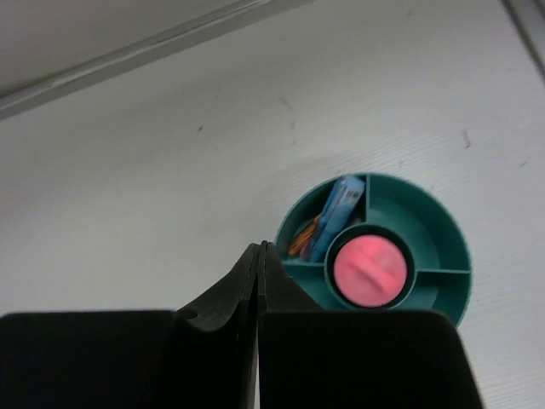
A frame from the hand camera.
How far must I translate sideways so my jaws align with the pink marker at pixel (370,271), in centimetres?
6 centimetres to the right
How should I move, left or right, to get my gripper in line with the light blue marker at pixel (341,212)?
right
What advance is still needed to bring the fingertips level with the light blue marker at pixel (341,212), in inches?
approximately 3 inches
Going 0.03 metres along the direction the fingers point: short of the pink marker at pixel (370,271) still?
no
